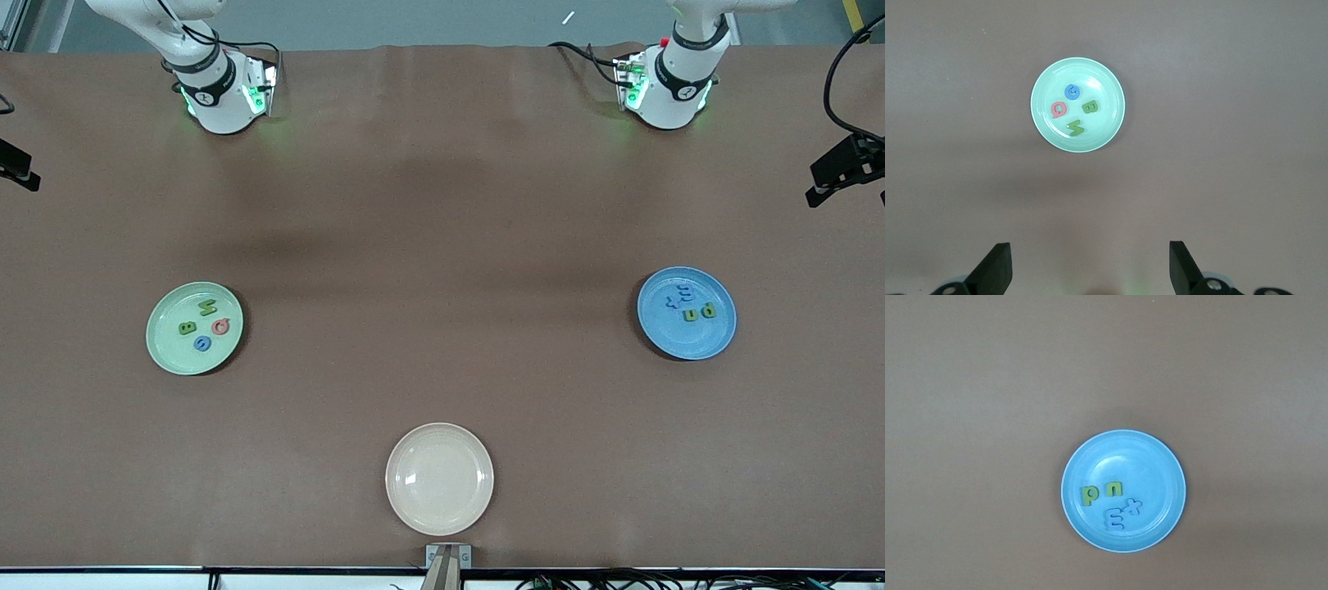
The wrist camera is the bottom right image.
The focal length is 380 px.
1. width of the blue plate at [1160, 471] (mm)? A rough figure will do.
~202 mm
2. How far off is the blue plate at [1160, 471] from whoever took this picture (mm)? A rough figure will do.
~627 mm
